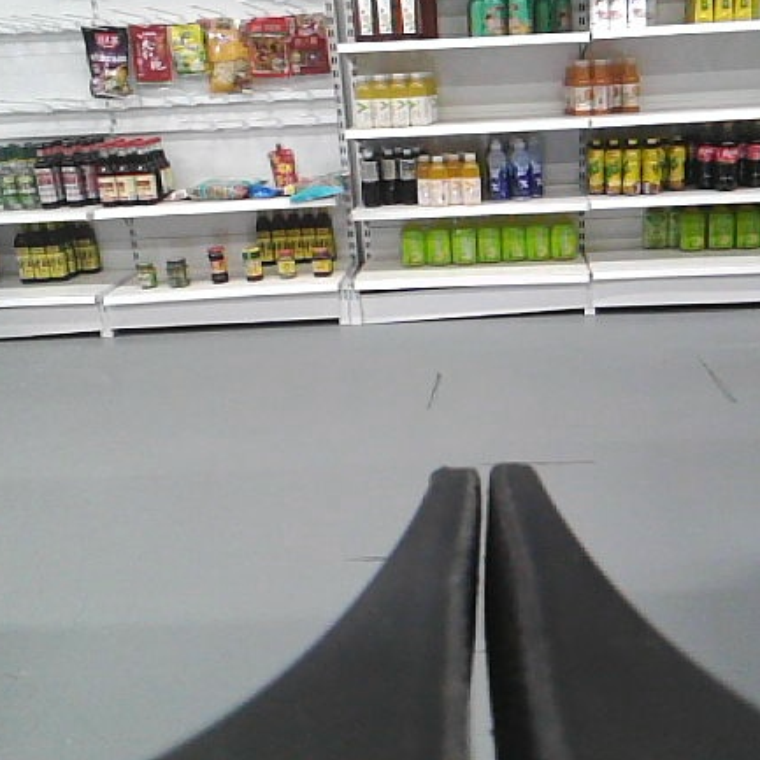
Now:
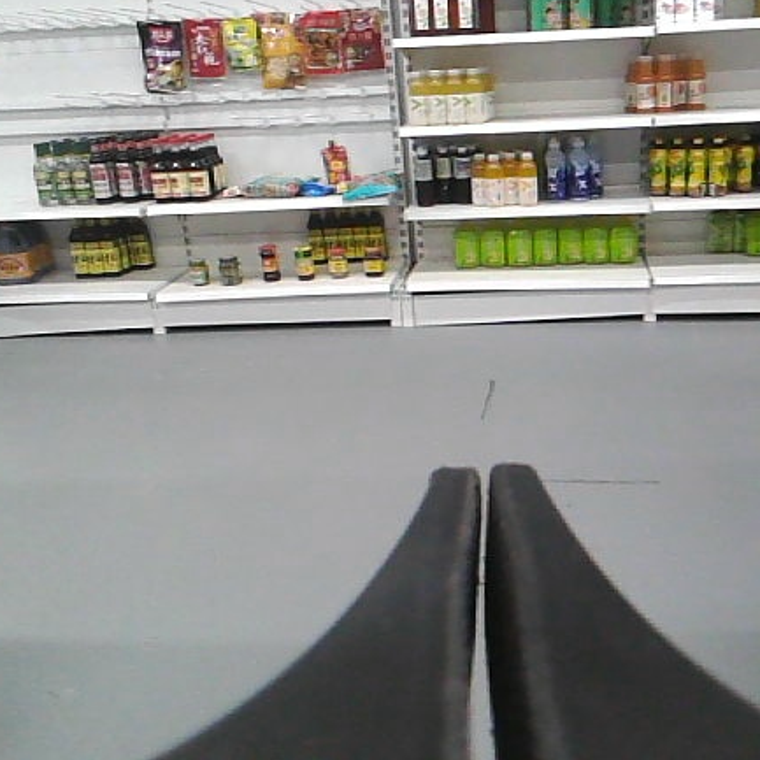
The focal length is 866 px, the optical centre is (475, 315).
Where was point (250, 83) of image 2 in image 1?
[196, 87]
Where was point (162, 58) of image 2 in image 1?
[108, 63]
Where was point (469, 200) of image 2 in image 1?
[415, 201]
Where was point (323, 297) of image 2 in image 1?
[272, 297]
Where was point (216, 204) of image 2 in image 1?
[163, 207]
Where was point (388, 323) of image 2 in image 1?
[337, 322]
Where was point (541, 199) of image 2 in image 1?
[484, 198]
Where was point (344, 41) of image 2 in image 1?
[290, 46]
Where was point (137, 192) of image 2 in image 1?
[84, 196]
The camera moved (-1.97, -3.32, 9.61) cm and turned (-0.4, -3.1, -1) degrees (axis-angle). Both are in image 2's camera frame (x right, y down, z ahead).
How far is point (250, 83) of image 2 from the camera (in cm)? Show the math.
In image 1: (196, 87)
Lens distortion: small
With the camera's turn undone = (196, 87) rotated by (0.4, 3.1, 1) degrees = (250, 80)
Disparity in y = 80 - 83 = -3 px, too small to triangulate
Depth ≈ 329.1 cm
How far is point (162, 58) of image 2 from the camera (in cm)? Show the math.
In image 1: (108, 63)
Lens distortion: small
With the camera's turn undone = (108, 63) rotated by (0.4, 3.1, 1) degrees = (166, 56)
Disparity in x = 166 - 162 = 4 px, too small to triangulate
Depth ≈ 323.9 cm
